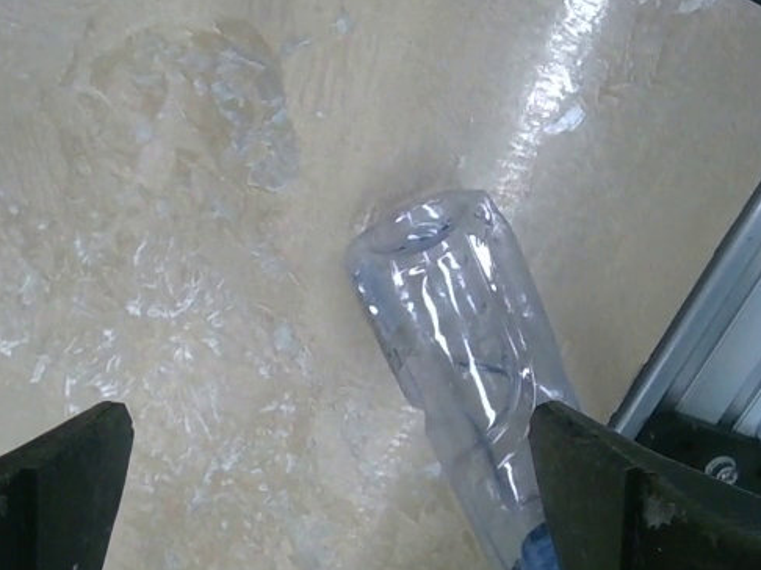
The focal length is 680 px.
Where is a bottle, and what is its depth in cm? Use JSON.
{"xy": [437, 265], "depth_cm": 22.8}
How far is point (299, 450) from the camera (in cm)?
29.0
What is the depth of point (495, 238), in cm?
23.5
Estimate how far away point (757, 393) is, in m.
0.280
